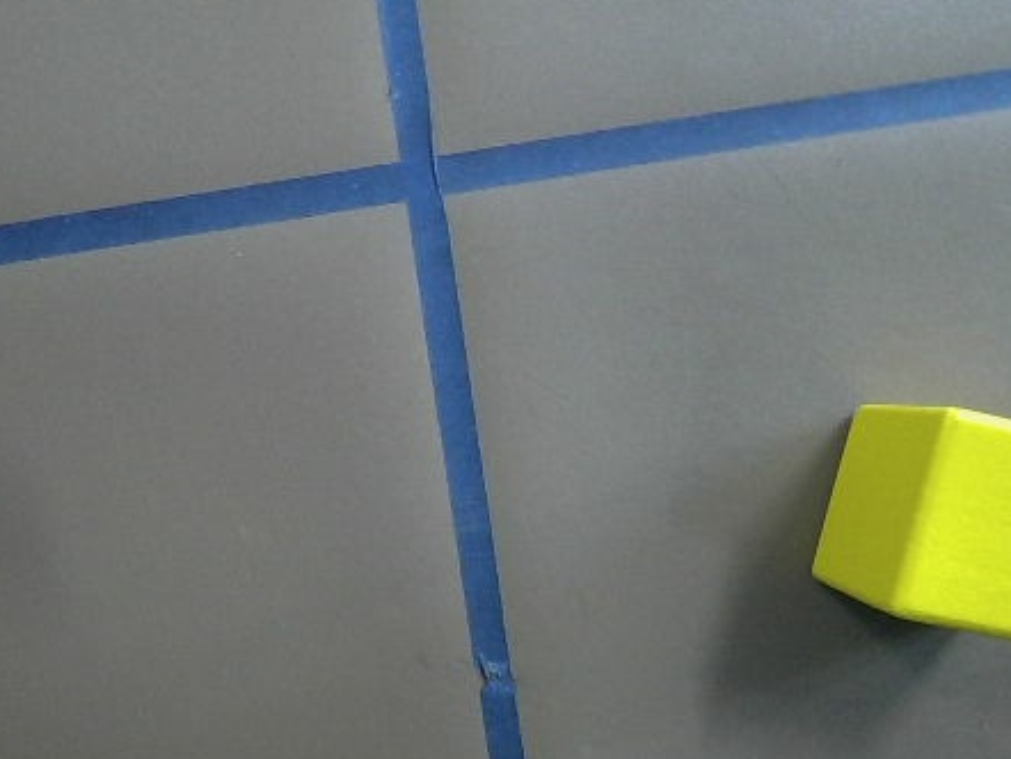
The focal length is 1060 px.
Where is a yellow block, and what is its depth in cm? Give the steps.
Position in the image: (970, 520)
Edges: (953, 624), (1002, 419)
Apparent size = √((1002 − 953)² + (624 − 419)²) = 211 px
True size ≈ 4.7 cm
Distance = focal length × true size ÷ apparent size = 1060 × 4.7 ÷ 211 = 23.6 cm
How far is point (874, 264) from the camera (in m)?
0.28
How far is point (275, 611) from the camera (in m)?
0.29
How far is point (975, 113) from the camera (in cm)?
27.4
